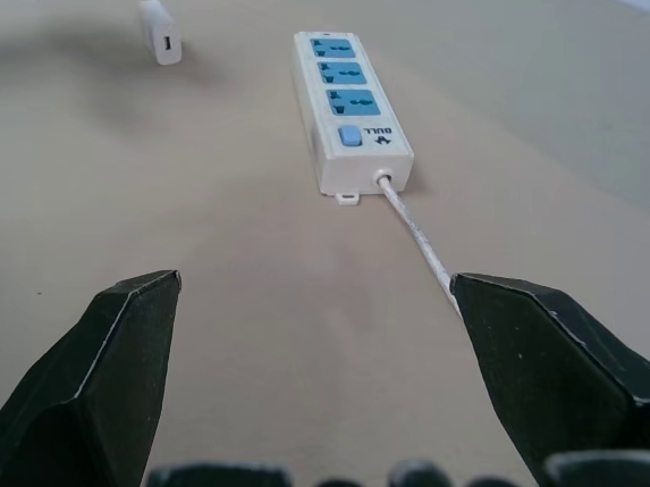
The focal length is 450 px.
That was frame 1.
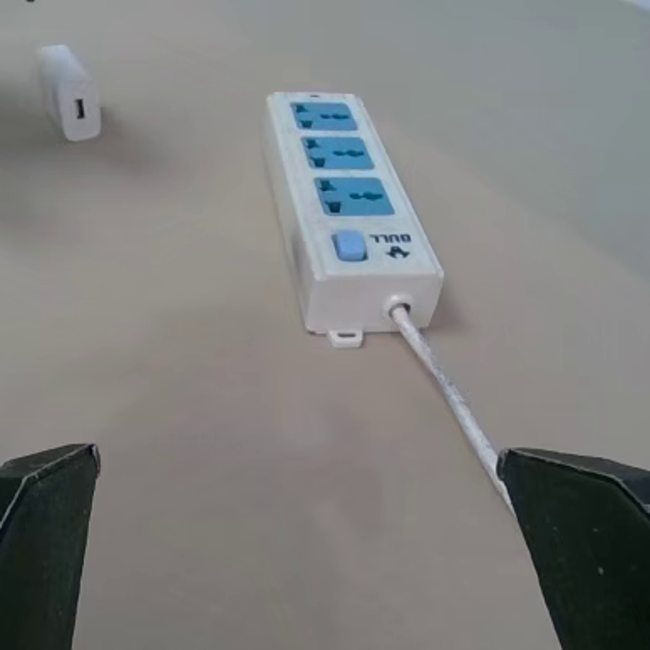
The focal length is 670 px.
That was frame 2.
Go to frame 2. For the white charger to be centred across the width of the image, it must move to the right.
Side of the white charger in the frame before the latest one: left.
